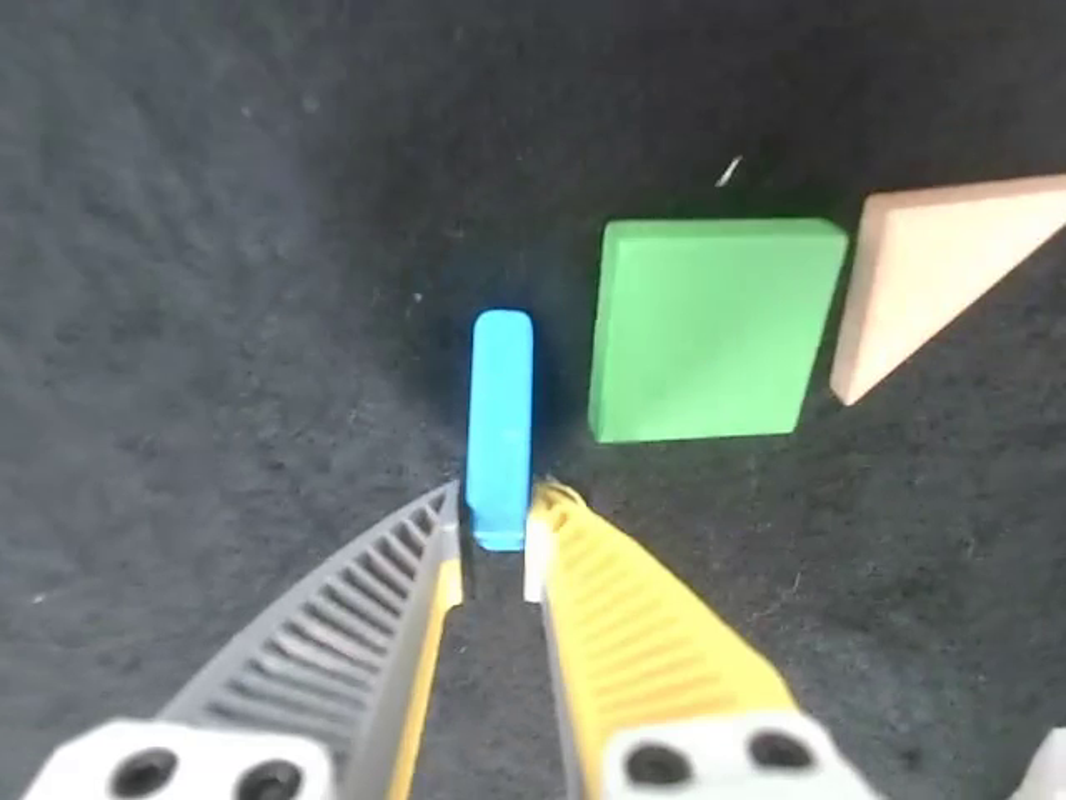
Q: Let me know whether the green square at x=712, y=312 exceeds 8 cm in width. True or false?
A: False
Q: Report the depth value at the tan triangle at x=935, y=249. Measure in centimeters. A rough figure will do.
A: ~12 cm
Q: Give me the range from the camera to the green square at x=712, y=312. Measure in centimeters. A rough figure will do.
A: ~12 cm
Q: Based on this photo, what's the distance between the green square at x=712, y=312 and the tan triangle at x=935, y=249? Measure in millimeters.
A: ~35 mm
